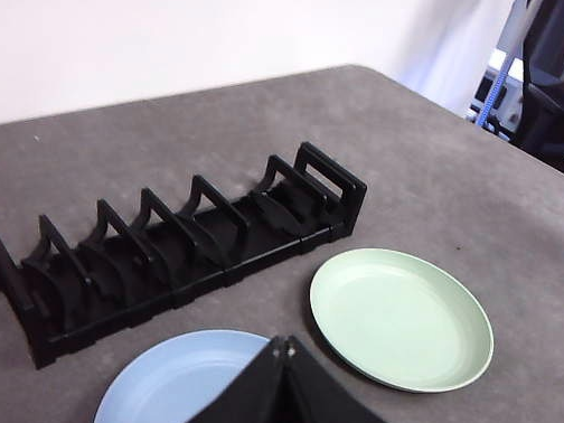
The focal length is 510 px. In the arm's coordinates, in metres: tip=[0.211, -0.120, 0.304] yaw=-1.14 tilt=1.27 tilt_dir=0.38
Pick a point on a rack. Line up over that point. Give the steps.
Rack: at (75, 295)
Where the gripper would land: below the image
Gap right in the image ≈ -0.161 m
Gap up in the image ≈ 0.269 m
Image right, in the arm's axes = (cos(yaw), sin(yaw)) = (cos(-1.14), sin(-1.14)) = (0.418, -0.909)
Image up, in the arm's axes = (-sin(yaw), cos(yaw)) = (0.909, 0.418)
Move = gap right · image right + gap up · image up = -0.161 · (0.418, -0.909) + 0.269 · (0.909, 0.418) = (0.177, 0.259) m
Goal = tip + move = (0.211, -0.120) + (0.177, 0.259) = (0.388, 0.139) m
Distance to move = √(0.177² + 0.259²) = 0.314 m
Lined up before moving (within 0.02 m)? 0.314 ≥ 0.02, so no
